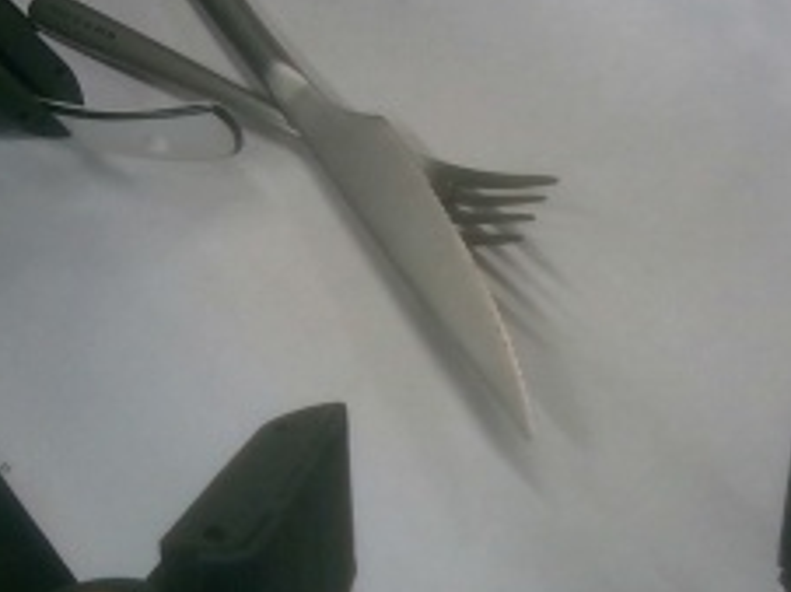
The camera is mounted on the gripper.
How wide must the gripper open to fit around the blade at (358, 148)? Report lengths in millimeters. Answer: Around 17 mm across.
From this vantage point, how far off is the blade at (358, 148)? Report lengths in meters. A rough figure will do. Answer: Somewhere near 0.20 m.
